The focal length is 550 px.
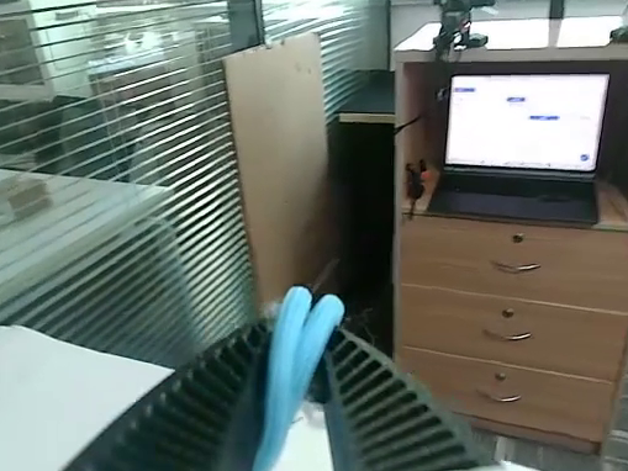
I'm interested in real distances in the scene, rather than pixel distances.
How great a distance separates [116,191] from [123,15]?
0.940 feet

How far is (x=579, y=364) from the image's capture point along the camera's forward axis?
1.26 m

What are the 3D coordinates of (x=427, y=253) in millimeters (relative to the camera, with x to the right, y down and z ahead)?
(260, 41, 1262)

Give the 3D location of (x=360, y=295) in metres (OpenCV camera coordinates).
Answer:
(0.167, 0.213, 1.964)

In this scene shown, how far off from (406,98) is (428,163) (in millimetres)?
220

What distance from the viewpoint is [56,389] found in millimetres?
625

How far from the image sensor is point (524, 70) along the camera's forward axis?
122.6 cm

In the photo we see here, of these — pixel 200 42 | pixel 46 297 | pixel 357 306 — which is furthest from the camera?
pixel 357 306

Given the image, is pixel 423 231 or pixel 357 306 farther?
pixel 357 306

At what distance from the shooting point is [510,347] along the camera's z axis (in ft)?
4.25

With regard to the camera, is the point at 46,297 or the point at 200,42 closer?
the point at 46,297

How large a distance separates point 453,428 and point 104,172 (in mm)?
917

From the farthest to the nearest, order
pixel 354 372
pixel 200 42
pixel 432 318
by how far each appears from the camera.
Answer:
pixel 432 318
pixel 200 42
pixel 354 372

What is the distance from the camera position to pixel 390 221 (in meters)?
1.95

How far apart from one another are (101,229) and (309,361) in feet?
2.92

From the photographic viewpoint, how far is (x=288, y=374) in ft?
0.38

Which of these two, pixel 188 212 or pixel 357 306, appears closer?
pixel 188 212

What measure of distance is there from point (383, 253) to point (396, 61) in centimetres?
100.8

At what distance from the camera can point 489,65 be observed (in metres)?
1.25

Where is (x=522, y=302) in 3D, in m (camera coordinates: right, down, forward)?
(0.467, 0.151, 1.235)

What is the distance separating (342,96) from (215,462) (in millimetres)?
1700

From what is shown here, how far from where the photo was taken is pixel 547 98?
1236mm

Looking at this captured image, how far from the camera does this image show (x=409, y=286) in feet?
4.33
